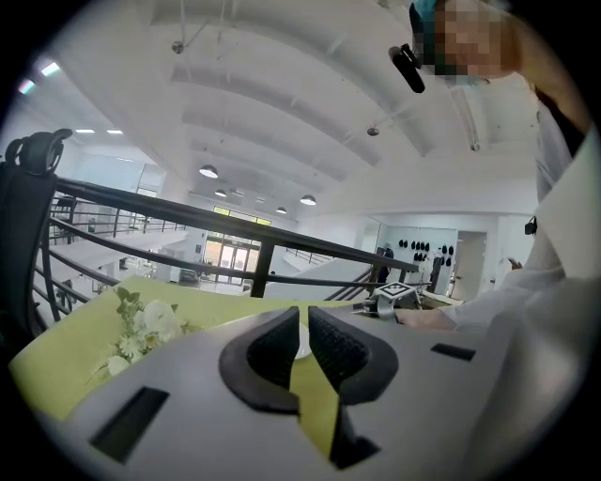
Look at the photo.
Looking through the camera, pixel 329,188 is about 5198mm away.
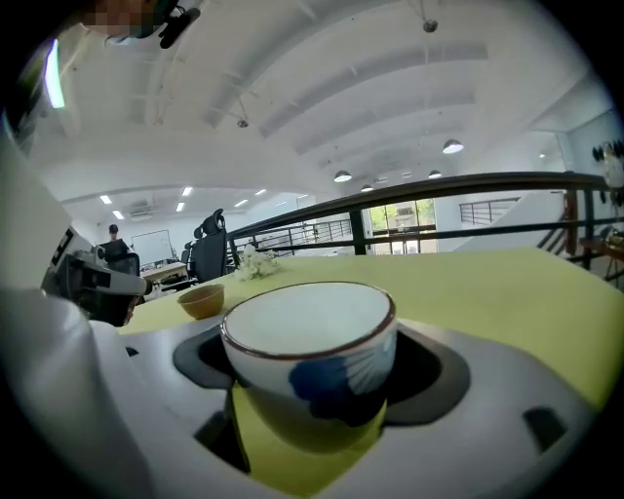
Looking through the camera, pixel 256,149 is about 3228mm away.
